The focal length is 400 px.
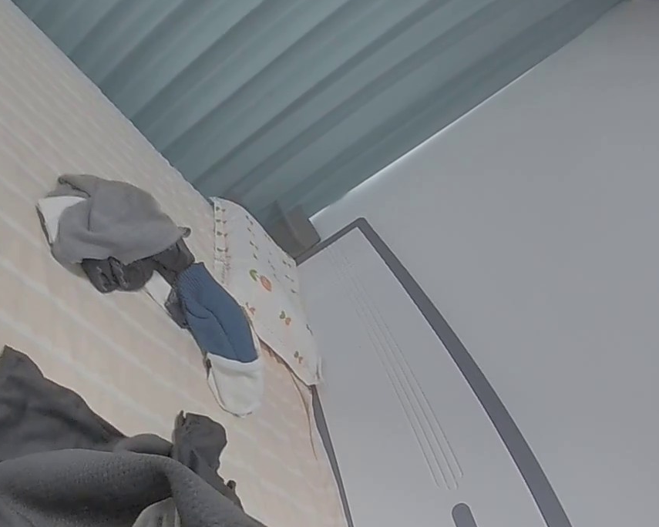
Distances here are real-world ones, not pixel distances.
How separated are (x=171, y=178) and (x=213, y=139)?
473mm

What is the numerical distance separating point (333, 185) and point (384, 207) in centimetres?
33.0

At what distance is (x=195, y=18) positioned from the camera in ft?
4.560

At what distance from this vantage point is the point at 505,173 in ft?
5.006

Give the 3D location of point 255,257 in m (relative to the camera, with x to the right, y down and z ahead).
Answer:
(-0.213, -0.019, 1.169)

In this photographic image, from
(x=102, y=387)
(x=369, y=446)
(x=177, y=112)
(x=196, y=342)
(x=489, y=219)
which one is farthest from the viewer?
(x=177, y=112)

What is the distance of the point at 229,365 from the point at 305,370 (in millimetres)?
506

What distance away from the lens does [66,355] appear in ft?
1.282

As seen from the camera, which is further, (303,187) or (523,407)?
(303,187)

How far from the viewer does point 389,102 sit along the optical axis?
6.025 feet

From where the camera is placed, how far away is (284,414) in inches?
36.54

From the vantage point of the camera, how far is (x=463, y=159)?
1.716m

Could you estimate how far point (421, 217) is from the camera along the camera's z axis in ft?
5.198

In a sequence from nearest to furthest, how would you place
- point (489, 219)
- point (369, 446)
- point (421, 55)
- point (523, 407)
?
point (523, 407), point (369, 446), point (489, 219), point (421, 55)

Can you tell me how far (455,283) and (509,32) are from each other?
136.6 cm

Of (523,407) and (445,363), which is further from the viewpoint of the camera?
(445,363)

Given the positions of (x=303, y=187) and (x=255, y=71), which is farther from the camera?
(x=303, y=187)

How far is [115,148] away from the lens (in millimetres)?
949

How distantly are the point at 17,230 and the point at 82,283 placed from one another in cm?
12.5

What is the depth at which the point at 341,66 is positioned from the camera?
5.517 ft

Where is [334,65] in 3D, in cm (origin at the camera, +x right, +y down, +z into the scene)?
(6.0, -83.7, 166.8)

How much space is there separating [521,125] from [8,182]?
1.818 metres

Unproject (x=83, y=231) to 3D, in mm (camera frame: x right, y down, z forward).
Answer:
(-328, -51, 473)
